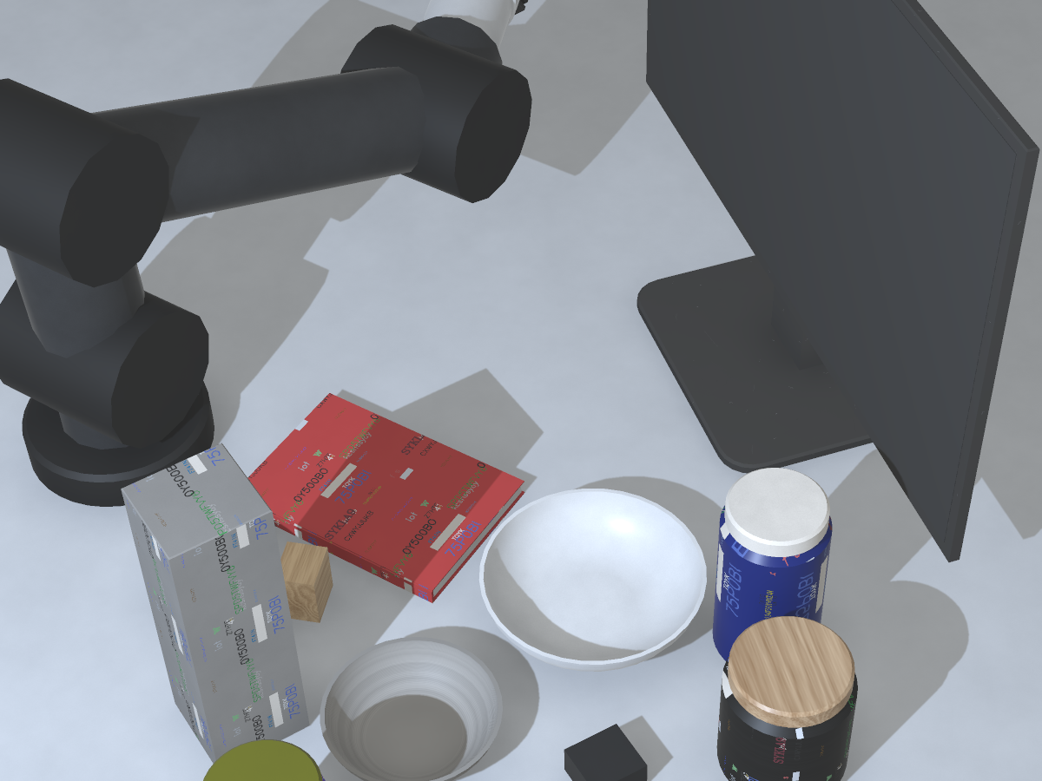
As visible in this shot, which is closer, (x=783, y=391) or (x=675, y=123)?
(x=783, y=391)

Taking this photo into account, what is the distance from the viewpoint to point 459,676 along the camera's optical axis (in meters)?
1.370

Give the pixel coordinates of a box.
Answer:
(218, 600)

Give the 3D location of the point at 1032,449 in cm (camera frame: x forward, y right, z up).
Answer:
(152.4, 38.4, -4.5)

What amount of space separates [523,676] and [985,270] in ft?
1.406

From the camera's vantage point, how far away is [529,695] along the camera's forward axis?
137.8 centimetres

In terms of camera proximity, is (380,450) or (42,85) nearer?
(380,450)

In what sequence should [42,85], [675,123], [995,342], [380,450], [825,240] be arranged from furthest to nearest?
[42,85]
[675,123]
[380,450]
[825,240]
[995,342]

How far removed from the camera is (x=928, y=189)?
1241 mm

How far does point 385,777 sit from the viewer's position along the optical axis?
1325 mm

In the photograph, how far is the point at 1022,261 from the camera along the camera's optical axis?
167.1 centimetres

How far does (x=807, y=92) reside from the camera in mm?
1392

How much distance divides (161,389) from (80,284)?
0.118 m

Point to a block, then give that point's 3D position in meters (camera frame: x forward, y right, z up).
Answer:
(306,580), at (1.400, -0.148, -0.131)

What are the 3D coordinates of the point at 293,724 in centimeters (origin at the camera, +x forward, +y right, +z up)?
(135.4, -15.1, -22.3)

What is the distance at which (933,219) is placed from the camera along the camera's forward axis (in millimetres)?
1245

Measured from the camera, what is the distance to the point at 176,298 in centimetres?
166.8

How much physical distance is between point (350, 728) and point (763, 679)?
0.284m

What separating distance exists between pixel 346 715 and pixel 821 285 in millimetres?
454
